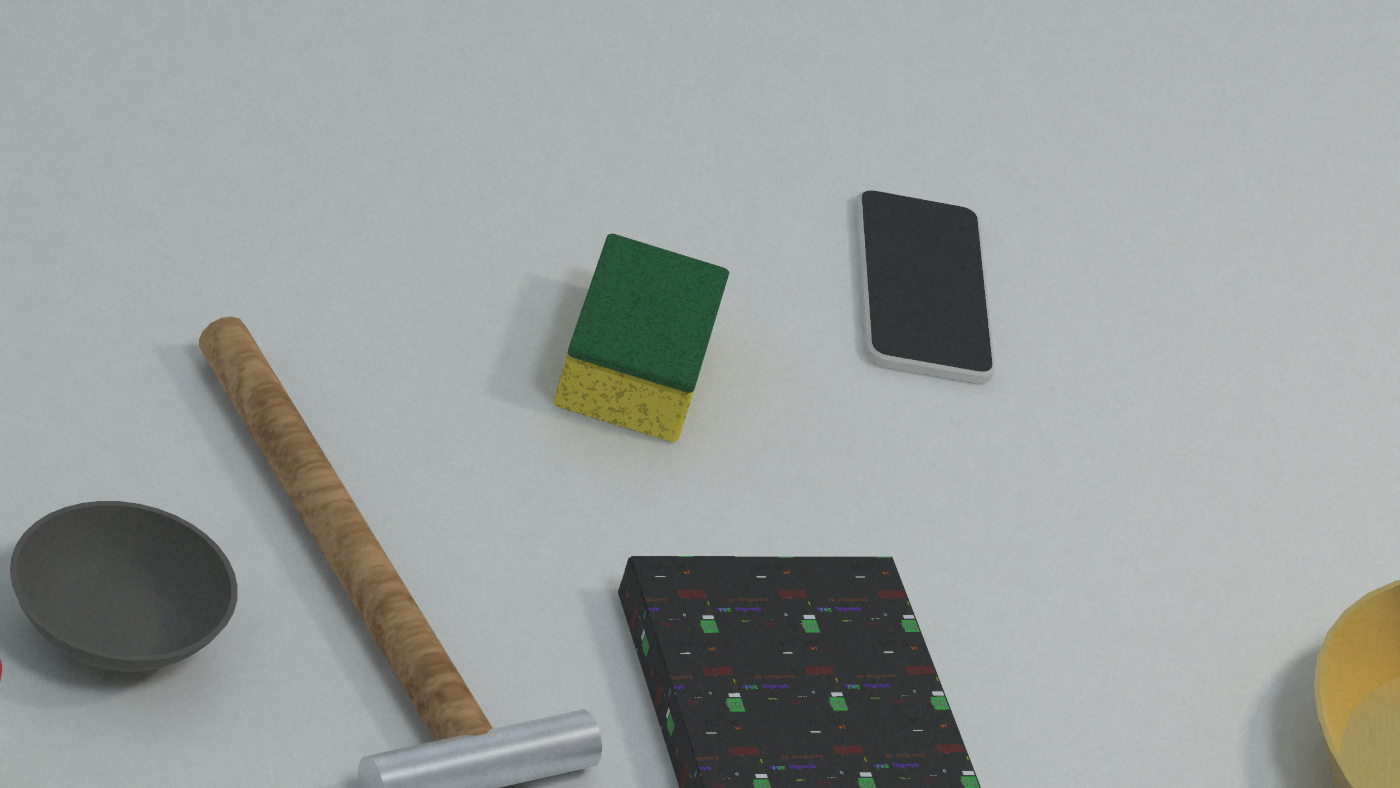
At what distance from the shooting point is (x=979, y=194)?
7.587ft

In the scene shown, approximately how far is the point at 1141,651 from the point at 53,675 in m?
0.540

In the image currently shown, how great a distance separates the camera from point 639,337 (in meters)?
2.084

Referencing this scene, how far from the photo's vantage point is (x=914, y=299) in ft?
7.261

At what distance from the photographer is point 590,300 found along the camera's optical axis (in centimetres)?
209.6

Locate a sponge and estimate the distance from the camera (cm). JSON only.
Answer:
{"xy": [641, 338], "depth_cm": 208.3}

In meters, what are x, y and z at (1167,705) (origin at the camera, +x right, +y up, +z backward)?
(0.227, -0.151, -2.031)

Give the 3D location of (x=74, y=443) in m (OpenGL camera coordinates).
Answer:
(-0.297, -0.024, -1.987)

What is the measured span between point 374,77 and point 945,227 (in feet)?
1.049

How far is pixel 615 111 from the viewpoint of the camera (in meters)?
2.291

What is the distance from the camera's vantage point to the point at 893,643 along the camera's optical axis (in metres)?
1.981

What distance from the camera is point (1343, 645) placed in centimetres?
204.1

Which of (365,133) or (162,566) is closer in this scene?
(162,566)

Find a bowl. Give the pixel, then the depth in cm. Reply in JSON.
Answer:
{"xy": [123, 584], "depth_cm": 191.8}

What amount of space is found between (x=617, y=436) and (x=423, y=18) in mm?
342

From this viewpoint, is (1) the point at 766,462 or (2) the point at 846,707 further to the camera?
(1) the point at 766,462

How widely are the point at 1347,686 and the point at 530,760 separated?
1.413 feet

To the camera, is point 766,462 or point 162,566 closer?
point 162,566

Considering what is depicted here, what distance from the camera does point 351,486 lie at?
2011mm
